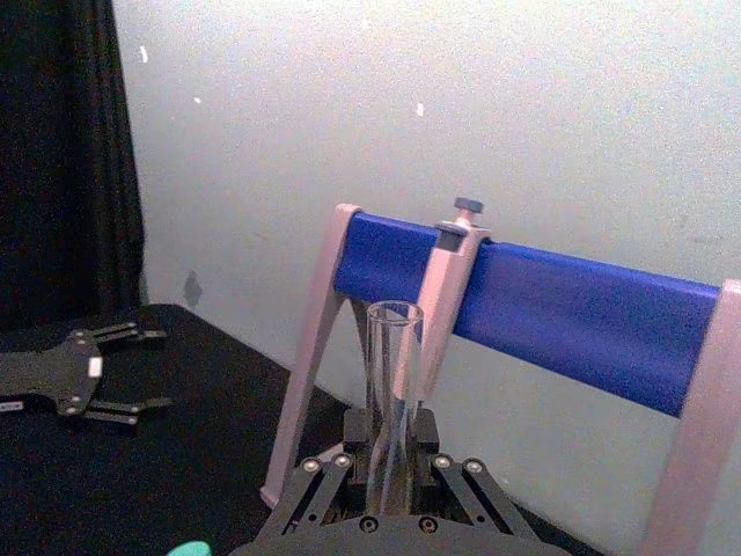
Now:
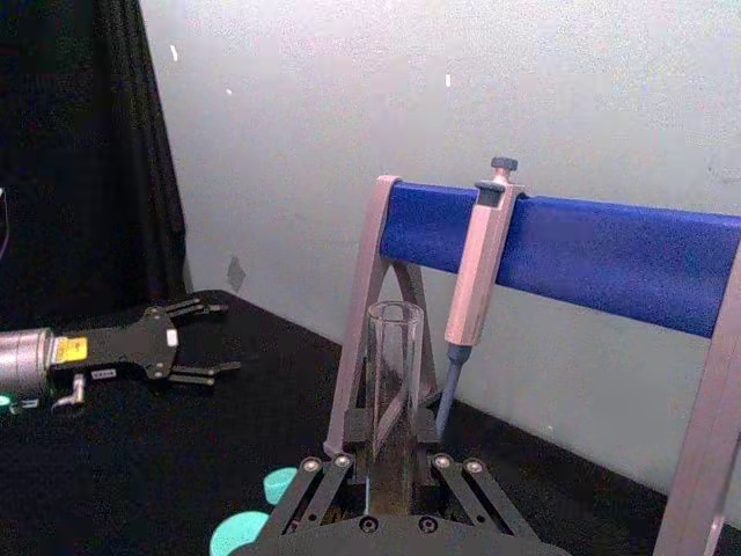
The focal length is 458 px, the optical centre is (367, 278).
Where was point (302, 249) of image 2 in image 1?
[261, 270]
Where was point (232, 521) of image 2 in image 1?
out of view
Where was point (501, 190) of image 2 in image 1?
[463, 234]
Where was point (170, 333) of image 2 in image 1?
[94, 361]
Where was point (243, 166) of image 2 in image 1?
[207, 178]
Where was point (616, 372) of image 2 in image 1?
[576, 430]
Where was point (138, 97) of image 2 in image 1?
[102, 97]
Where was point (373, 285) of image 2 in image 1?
[325, 319]
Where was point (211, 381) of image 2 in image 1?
[133, 420]
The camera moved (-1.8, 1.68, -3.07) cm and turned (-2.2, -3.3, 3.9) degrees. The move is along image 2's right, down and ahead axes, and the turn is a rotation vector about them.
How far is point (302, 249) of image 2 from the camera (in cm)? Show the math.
In image 1: (261, 270)
Lens distortion: small
With the camera's turn undone = (261, 270) rotated by (2.2, 3.3, -3.9) degrees = (287, 259)
Parallax in x = 287 - 302 = -15 px
Pixels from centre = 287 - 367 = -80 px
Depth = (focal length × move right - pixels from centre × move ahead) / parallax = (458 × (-1.8) - (-80) × (-3.07)) / (-15) = (-824.4 - 245.6) / (-15) = -1070 / (-15) = 71.3 cm
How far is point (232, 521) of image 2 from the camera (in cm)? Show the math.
In image 1: out of view, so can't triangulate
Depth ≈ 23.0 cm
